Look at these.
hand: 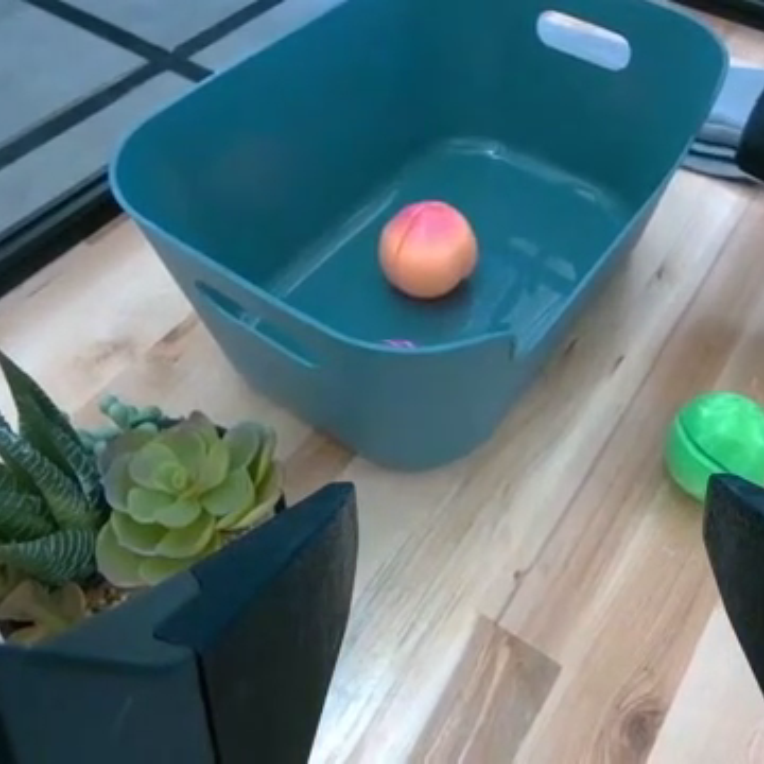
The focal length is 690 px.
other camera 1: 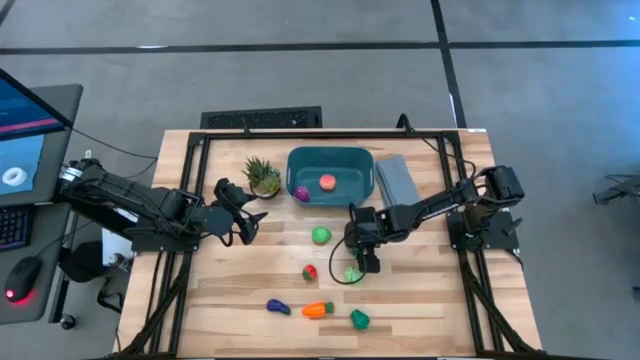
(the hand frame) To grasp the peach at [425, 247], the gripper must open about 54 mm.
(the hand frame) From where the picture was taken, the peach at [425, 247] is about 366 mm away.
